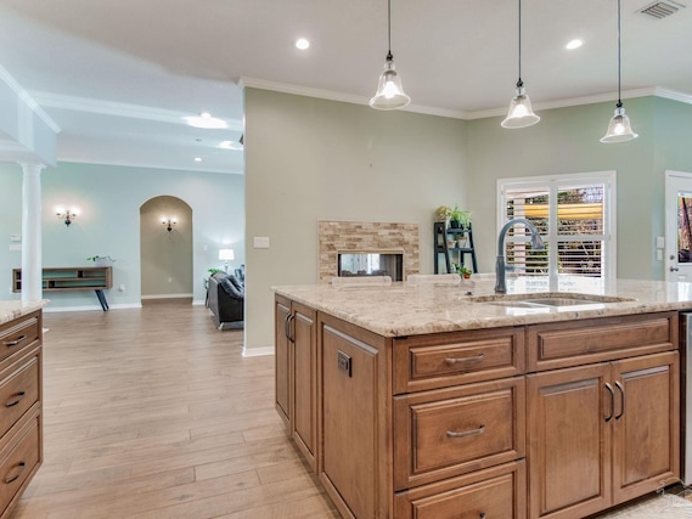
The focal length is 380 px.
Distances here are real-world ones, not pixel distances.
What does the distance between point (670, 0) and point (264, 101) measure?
363 cm

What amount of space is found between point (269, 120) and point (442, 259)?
289 cm

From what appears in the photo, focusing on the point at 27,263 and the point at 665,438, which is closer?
the point at 665,438

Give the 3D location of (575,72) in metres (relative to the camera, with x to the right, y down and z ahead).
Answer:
(2.48, -2.03, 4.17)

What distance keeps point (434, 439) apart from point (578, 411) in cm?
67

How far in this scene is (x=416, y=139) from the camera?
16.8 ft

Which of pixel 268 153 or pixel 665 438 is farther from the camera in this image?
pixel 268 153

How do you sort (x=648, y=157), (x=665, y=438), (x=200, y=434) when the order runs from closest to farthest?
(x=665, y=438) → (x=200, y=434) → (x=648, y=157)

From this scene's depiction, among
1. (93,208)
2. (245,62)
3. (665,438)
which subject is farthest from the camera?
(93,208)

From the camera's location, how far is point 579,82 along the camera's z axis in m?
4.41

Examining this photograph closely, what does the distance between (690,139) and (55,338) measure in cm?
862

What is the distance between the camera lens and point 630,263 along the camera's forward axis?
185 inches

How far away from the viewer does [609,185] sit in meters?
4.77

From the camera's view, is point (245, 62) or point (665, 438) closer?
point (665, 438)

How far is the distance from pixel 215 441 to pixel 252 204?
8.43 feet

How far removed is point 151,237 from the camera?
30.3ft

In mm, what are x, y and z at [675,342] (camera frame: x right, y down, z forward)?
(1464, 368, 1730)

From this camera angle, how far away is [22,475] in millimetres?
1595

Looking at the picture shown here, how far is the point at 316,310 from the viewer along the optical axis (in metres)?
1.70

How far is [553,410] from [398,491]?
2.24 feet

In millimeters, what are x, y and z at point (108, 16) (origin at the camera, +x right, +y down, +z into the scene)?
(-1898, -1943, 2976)

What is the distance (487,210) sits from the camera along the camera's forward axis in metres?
5.35

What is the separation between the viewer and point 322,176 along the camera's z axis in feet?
14.9
